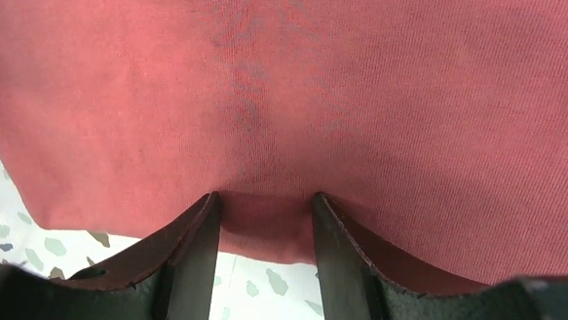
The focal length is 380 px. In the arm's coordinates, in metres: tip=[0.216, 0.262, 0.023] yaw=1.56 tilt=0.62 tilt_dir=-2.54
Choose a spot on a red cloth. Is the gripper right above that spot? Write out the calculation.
Red cloth: pixel (154, 62)
Spot straight below the gripper: (265, 203)
Offset right in the picture ~ -0.041 m
Offset up in the picture ~ 0.053 m
Picture right, in the arm's axes = (cos(yaw), sin(yaw)) = (cos(1.56), sin(1.56)) = (0.011, 1.000)
Picture up, in the arm's axes = (-sin(yaw), cos(yaw)) = (-1.000, 0.011)
Move = offset right * picture right + offset up * picture up = -0.041 * (0.011, 1.000) + 0.053 * (-1.000, 0.011) = (-0.053, -0.040) m
Goal = tip + move = (0.216, 0.262) + (-0.053, -0.040) = (0.163, 0.222) m
Distance to move = sqrt((-0.053)**2 + (-0.040)**2) = 0.066 m
Lined up (within 0.02 m)? 0.066 >= 0.02, so no
